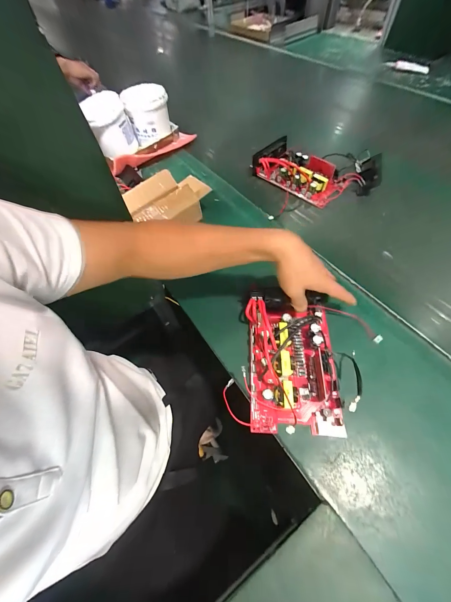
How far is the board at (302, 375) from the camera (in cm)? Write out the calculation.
Opposite edges: (261, 296), (261, 433)
Real span ≈ 21.0 cm
Span in the image = 433 − 296 = 137 px
Focal length ≈ 250 px
Depth = focal length × real span ÷ span in the image = 250 × 21.0 ÷ 137 = 38.3 cm
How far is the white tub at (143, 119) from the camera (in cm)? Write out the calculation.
Opposite edges: (136, 84), (159, 140)
Real span ≈ 17.4 cm
Span in the image = √((159 − 136)² + (140 − 84)²) = 61 px
Depth = focal length × real span ÷ span in the image = 250 × 17.4 ÷ 61 = 71.3 cm
